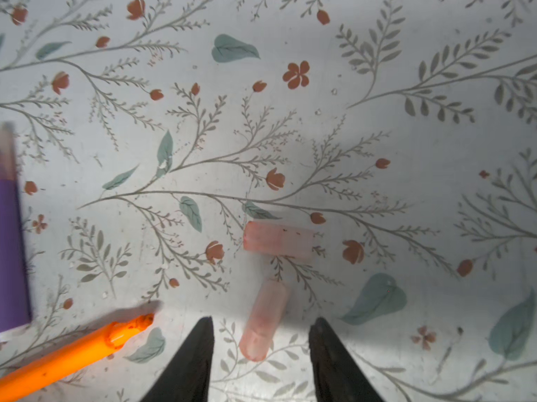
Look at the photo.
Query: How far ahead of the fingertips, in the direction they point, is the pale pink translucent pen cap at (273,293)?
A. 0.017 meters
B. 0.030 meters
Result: B
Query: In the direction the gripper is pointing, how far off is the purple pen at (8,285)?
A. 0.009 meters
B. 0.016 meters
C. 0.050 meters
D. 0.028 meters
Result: C
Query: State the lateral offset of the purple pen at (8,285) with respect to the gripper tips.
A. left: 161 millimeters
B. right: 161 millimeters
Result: A
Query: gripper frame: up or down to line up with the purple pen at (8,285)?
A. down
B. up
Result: A
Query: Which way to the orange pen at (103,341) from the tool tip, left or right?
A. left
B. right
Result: A
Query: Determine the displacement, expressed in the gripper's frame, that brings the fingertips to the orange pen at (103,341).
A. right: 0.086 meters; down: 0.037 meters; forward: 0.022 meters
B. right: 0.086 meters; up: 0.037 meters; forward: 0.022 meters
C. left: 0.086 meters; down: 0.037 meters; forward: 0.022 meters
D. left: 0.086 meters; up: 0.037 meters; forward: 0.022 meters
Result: C
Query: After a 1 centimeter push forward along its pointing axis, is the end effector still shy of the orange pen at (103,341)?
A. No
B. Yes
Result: B
